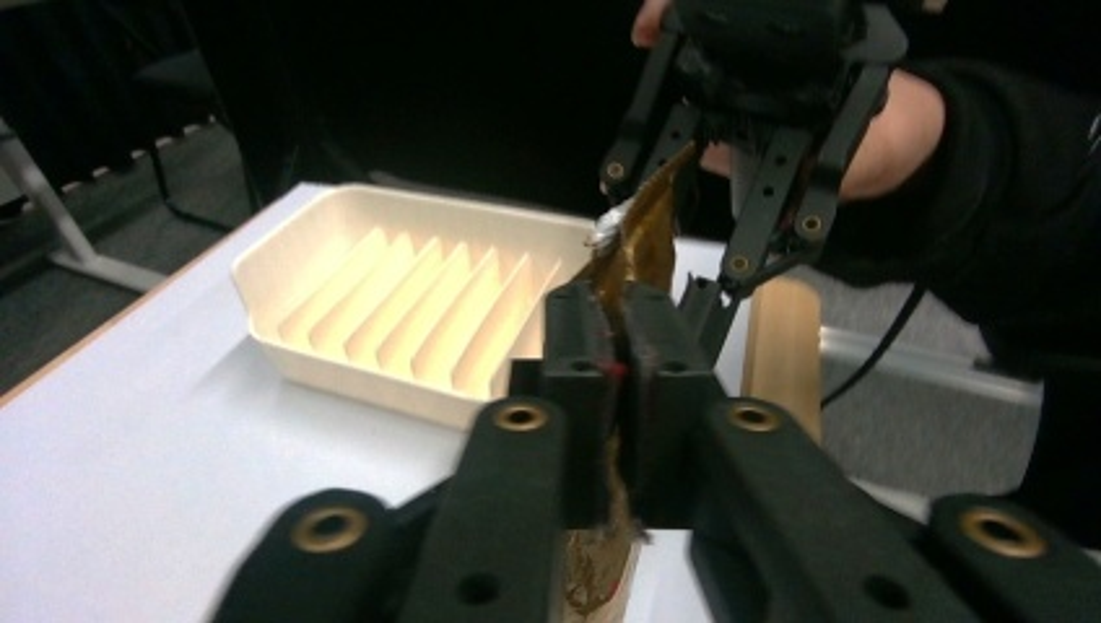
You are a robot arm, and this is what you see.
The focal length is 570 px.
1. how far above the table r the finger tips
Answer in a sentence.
The drop is 22.6 cm.
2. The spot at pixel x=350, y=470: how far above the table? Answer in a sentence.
Its height is 0.0 cm.
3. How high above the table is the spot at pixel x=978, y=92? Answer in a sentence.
It's 21.6 cm up.
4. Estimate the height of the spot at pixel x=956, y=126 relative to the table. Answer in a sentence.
It's 20.9 cm up.
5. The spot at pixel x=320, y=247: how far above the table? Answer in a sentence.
Its height is 6.2 cm.
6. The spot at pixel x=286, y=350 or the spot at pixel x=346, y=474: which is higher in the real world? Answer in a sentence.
It's the spot at pixel x=286, y=350.
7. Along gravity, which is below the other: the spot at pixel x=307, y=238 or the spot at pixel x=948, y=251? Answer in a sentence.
The spot at pixel x=307, y=238 is lower.
